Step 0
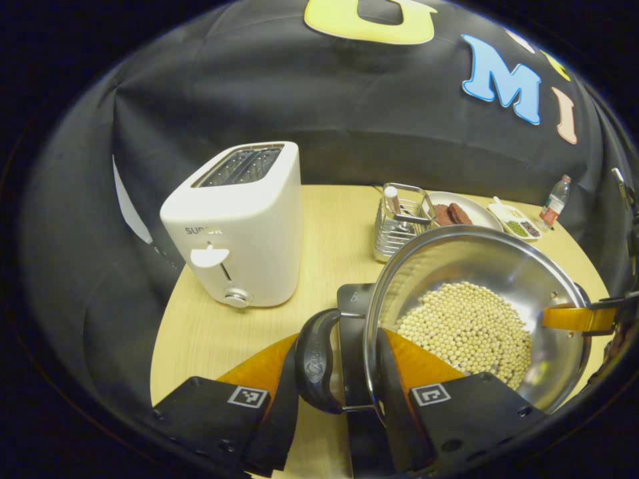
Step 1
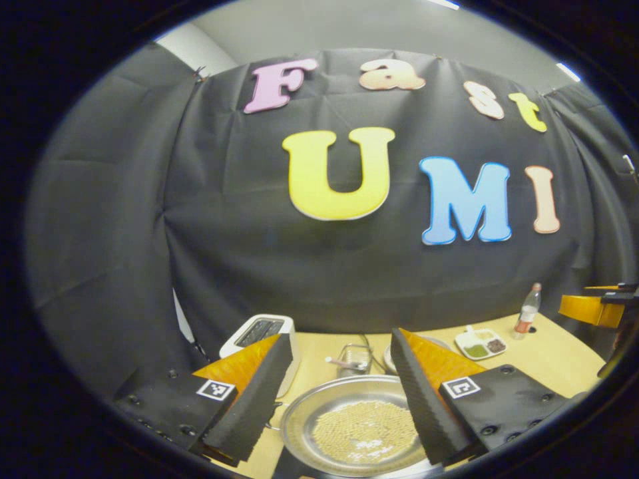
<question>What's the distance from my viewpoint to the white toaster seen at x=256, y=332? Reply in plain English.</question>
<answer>Seen from the camera, the white toaster seen at x=256, y=332 lies at a depth of 0.476 metres.</answer>
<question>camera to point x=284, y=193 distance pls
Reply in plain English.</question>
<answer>The range from the camera to point x=284, y=193 is 0.671 metres.</answer>
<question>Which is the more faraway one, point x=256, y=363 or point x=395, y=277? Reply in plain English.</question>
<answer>Of point x=256, y=363 and point x=395, y=277, the one with the larger depth is point x=395, y=277.</answer>
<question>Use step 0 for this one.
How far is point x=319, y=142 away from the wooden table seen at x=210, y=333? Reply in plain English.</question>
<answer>Measured in 3D, the distance from point x=319, y=142 to the wooden table seen at x=210, y=333 is 0.486 metres.</answer>
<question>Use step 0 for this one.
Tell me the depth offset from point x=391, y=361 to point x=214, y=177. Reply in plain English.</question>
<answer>How much farther point x=214, y=177 is than point x=391, y=361 from the camera: 0.136 metres.</answer>
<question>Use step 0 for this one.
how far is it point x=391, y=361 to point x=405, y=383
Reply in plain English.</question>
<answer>Point x=391, y=361 and point x=405, y=383 sit about 0.021 metres from each other.</answer>
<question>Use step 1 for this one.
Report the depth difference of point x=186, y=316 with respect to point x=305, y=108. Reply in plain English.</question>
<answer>Relative to point x=305, y=108, point x=186, y=316 is further back by 0.176 metres.</answer>
